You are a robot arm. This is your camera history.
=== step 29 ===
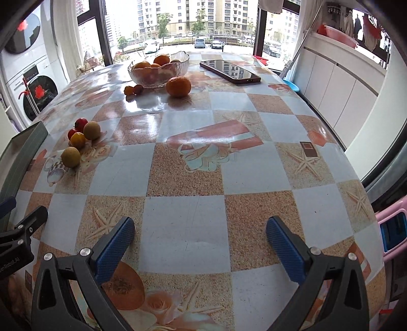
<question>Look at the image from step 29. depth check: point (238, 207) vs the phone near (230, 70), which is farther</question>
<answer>The phone near (230, 70)</answer>
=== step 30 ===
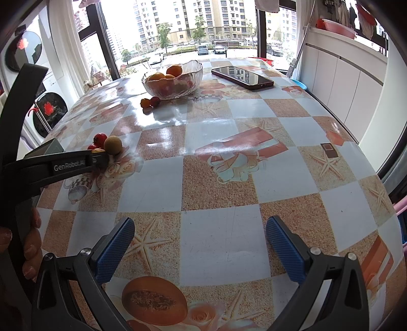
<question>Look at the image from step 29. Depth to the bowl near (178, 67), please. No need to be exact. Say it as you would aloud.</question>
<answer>Twenty-three centimetres</answer>
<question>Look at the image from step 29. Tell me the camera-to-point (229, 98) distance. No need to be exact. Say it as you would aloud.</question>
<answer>Twenty-three centimetres</answer>
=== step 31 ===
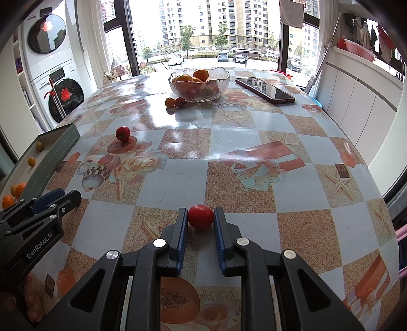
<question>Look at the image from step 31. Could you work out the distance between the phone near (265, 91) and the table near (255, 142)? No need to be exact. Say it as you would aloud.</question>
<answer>Twenty centimetres</answer>
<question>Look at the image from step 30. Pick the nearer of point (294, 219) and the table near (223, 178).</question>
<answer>Point (294, 219)</answer>
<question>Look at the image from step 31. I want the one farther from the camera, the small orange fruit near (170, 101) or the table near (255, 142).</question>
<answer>The small orange fruit</answer>
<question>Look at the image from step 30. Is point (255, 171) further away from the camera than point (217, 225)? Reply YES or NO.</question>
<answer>YES</answer>
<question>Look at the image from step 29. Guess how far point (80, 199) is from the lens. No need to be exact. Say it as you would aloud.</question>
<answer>Twelve centimetres</answer>
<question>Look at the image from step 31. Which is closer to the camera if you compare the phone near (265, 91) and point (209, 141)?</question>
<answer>Point (209, 141)</answer>
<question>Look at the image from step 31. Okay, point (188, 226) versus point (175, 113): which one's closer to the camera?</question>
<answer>Point (188, 226)</answer>
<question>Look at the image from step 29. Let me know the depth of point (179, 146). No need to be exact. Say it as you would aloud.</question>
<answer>Sixteen centimetres</answer>
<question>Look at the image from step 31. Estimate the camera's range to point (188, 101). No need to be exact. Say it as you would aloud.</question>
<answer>Twenty-eight centimetres</answer>
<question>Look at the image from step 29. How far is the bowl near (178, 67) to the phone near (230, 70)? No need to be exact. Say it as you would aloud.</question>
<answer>Thirteen centimetres</answer>
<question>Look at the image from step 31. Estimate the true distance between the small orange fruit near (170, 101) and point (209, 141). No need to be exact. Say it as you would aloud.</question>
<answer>Fourteen centimetres</answer>
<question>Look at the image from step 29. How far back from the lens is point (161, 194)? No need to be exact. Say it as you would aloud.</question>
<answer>Thirteen centimetres</answer>
